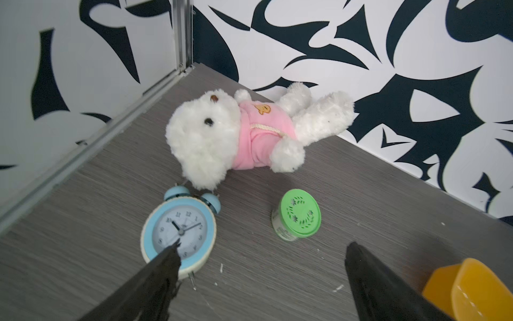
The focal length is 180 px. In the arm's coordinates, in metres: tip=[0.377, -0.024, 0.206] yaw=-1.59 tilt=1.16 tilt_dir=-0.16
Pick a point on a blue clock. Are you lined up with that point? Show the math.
Blue clock: at (180, 231)
Where the gripper would land if lowered vertically: (215, 286)
Error right in the picture ≈ -0.054 m
Error up in the picture ≈ 0.043 m
Picture right, in the arm's axes = (cos(yaw), sin(yaw)) = (cos(-1.59), sin(-1.59)) = (-0.019, -1.000)
Picture up, in the arm's axes = (-sin(yaw), cos(yaw)) = (1.000, -0.019)
Move = error right × picture right + error up × picture up = -0.054 × (-0.019, -1.000) + 0.043 × (1.000, -0.019) = (0.044, 0.053) m
Goal = tip + move = (0.377, -0.024) + (0.044, 0.053) = (0.421, 0.029) m
Length of the move = √(0.044² + 0.053²) = 0.069 m
Lined up (within 0.02 m)? 0.069 ≥ 0.02, so no
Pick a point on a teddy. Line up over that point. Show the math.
Teddy: at (222, 133)
Where the gripper would land if lowered vertically: (215, 286)
Error right in the picture ≈ -0.028 m (measured in the arm's xy plane; from this camera angle, the point appears right of the landing spot)
Error up in the picture ≈ 0.158 m
Picture right, in the arm's axes = (cos(yaw), sin(yaw)) = (cos(-1.59), sin(-1.59)) = (-0.019, -1.000)
Picture up, in the arm's axes = (-sin(yaw), cos(yaw)) = (1.000, -0.019)
Move = error right × picture right + error up × picture up = -0.028 × (-0.019, -1.000) + 0.158 × (1.000, -0.019) = (0.159, 0.025) m
Goal = tip + move = (0.377, -0.024) + (0.159, 0.025) = (0.536, 0.001) m
Length of the move = √(0.159² + 0.025²) = 0.161 m
Lined up before the move (within 0.02 m)? 0.161 ≥ 0.02, so no
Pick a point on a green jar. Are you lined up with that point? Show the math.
Green jar: at (298, 219)
Where the gripper would land if lowered vertically: (215, 286)
Error right in the picture ≈ 0.106 m
Error up in the picture ≈ 0.077 m
Picture right, in the arm's axes = (cos(yaw), sin(yaw)) = (cos(-1.59), sin(-1.59)) = (-0.019, -1.000)
Picture up, in the arm's axes = (-sin(yaw), cos(yaw)) = (1.000, -0.019)
Move = error right × picture right + error up × picture up = 0.106 × (-0.019, -1.000) + 0.077 × (1.000, -0.019) = (0.075, -0.107) m
Goal = tip + move = (0.377, -0.024) + (0.075, -0.107) = (0.452, -0.131) m
Length of the move = √(0.075² + (-0.107)²) = 0.131 m
Lined up (within 0.02 m)? 0.131 ≥ 0.02, so no
